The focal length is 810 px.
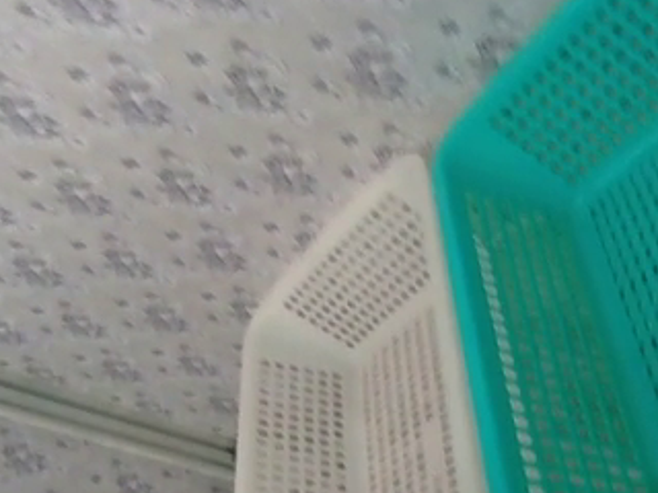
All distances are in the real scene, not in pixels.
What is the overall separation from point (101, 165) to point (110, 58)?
10.2 cm

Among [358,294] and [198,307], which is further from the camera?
[198,307]

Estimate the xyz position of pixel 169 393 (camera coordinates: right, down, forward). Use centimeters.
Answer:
(-18.0, 16.6, 89.4)

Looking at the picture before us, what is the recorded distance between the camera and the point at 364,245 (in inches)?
26.70

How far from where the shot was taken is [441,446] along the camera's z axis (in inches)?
23.81

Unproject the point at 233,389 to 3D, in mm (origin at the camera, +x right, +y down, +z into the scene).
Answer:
(-107, 161, 889)

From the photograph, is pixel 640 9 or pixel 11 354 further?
pixel 11 354

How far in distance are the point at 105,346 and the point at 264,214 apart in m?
0.262

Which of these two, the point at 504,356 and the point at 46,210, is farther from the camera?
the point at 46,210

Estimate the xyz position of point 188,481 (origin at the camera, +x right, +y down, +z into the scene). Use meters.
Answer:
(-0.170, 0.283, 0.944)

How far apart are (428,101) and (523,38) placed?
0.260ft

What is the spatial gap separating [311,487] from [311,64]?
33.9cm

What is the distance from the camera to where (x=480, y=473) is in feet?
1.376

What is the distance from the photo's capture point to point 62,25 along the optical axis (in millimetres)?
548

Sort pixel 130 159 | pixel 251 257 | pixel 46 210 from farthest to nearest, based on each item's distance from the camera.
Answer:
pixel 251 257
pixel 46 210
pixel 130 159

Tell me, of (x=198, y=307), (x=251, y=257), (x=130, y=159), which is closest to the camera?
(x=130, y=159)

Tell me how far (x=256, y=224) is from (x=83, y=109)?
171 millimetres

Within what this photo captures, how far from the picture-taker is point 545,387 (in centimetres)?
45.3

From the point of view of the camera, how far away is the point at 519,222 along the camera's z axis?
55.1 cm

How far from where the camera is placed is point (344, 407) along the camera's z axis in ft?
2.379

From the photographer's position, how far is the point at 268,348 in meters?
0.735

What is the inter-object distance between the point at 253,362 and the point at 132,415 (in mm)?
274

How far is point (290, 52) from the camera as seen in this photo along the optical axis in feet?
1.851
